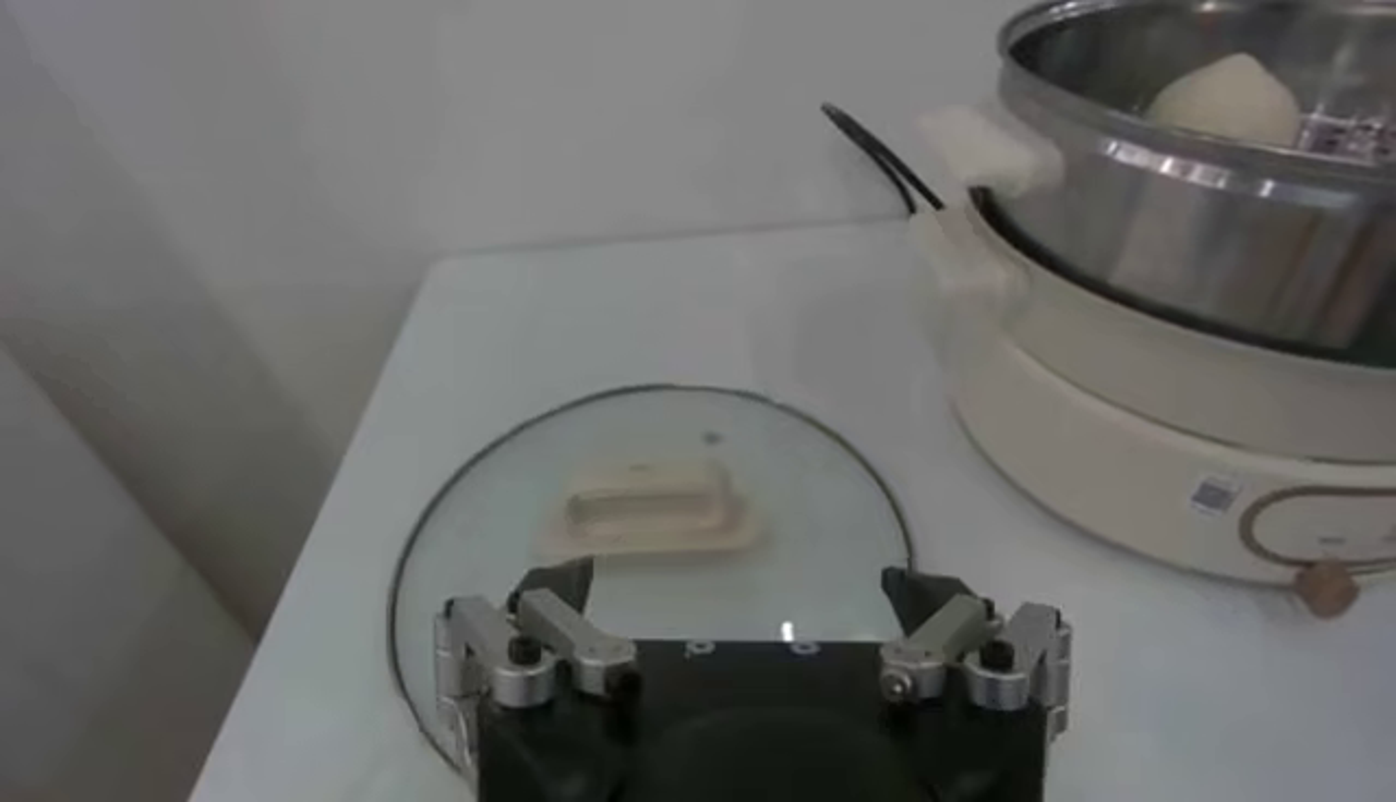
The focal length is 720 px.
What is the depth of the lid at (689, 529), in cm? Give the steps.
True span ≈ 28.2 cm
Edge pixels: (392, 600), (882, 483)
Apparent span = √((882 - 392)² + (600 - 483)²) = 504 px
Depth = focal length × true span / apparent span = 720 × 28.2 / 504 = 40.3 cm
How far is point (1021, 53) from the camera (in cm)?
37.4
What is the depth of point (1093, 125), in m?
0.292
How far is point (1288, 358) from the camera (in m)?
0.282
